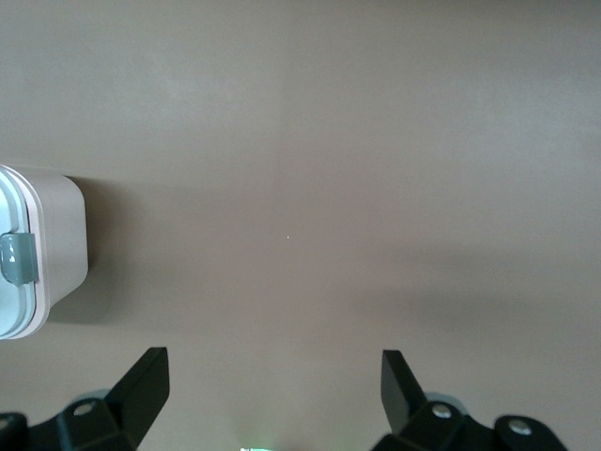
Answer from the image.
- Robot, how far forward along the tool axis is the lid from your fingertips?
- Around 268 mm
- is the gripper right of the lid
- Yes
